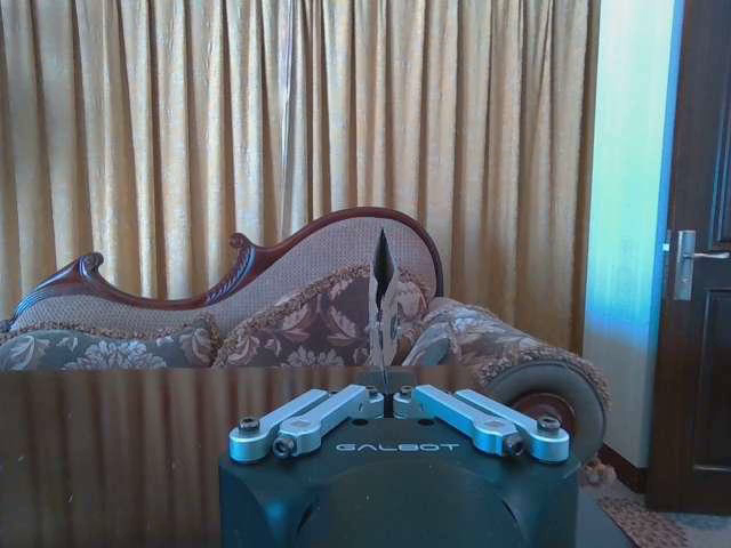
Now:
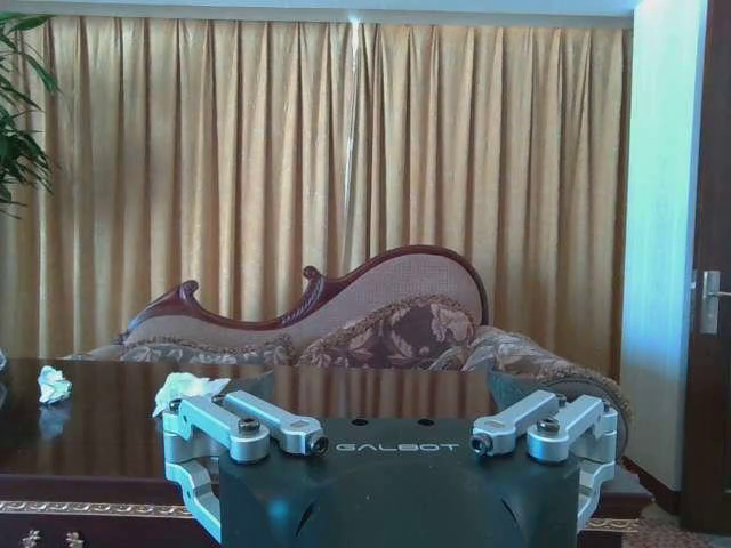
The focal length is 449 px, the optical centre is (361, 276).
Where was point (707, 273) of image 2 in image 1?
[682, 233]
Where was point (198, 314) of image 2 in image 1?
[104, 293]
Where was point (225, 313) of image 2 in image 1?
[147, 292]
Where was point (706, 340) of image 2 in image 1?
[679, 307]
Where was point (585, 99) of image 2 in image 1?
[547, 46]
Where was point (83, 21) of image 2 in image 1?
out of view
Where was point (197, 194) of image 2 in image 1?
[106, 151]
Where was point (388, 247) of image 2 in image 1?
[332, 210]
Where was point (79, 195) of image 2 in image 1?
out of view
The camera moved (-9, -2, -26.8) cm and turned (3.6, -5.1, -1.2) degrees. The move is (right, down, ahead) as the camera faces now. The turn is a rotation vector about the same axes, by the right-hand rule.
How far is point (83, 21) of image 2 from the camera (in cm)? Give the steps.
Match in image 1: out of view, so can't triangulate
Depth by eye ≈ 249.9 cm
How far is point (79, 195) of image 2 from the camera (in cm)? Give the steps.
Match in image 1: out of view, so can't triangulate
Depth by eye ≈ 255.0 cm
